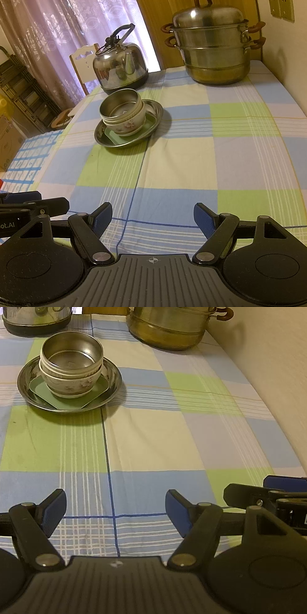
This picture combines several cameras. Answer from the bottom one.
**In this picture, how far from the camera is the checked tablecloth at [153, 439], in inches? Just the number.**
16.7

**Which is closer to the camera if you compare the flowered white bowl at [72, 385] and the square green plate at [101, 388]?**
flowered white bowl

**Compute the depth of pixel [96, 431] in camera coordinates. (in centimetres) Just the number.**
40.5

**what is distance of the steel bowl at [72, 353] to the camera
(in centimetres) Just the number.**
40.5

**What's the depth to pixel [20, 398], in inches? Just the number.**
15.5

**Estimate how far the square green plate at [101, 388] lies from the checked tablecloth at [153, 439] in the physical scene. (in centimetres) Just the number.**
15.6

